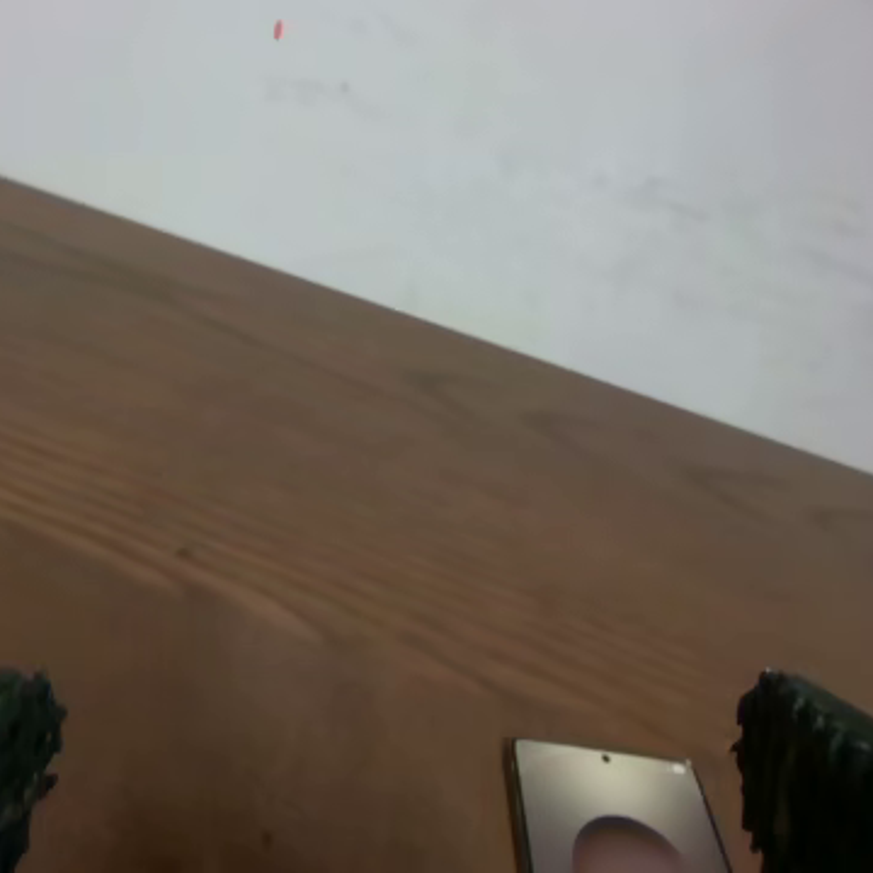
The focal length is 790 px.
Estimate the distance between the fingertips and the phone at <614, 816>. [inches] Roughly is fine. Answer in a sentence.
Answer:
Measured at the fingertips, my distance to the phone at <614, 816> is 9 inches.
